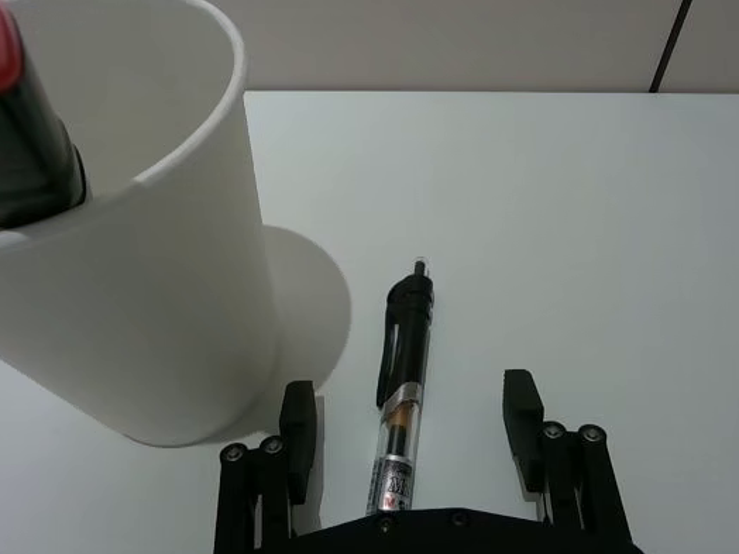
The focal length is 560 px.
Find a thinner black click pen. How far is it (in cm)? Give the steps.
Position in the image: (408, 310)
Edge pixels: (378, 385), (422, 389)
Size in the image = √((422 − 378)² + (389 − 385)²) = 44 px
Physical size ≈ 1.4 cm
Depth = focal length × physical size / size in the image = 560 × 1.4 / 44 = 17.8 cm
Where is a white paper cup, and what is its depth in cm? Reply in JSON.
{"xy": [129, 303], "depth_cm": 10.3}
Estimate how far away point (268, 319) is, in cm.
16.6
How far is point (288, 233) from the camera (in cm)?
22.8
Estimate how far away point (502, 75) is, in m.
0.294
